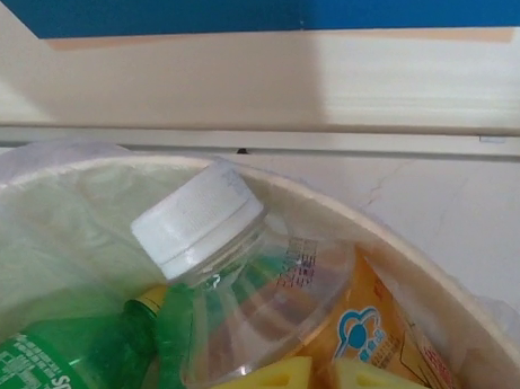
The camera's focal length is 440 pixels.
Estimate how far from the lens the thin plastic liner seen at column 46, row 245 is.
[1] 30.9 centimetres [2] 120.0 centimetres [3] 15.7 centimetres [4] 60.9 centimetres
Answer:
[3] 15.7 centimetres
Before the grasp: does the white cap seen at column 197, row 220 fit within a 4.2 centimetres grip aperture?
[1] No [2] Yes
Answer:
[2] Yes
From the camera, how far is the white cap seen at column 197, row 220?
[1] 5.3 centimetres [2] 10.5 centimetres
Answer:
[2] 10.5 centimetres
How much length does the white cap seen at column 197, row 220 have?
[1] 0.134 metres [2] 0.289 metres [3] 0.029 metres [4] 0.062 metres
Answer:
[3] 0.029 metres
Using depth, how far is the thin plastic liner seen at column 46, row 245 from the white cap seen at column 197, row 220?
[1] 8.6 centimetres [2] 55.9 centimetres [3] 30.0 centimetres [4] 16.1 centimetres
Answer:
[1] 8.6 centimetres
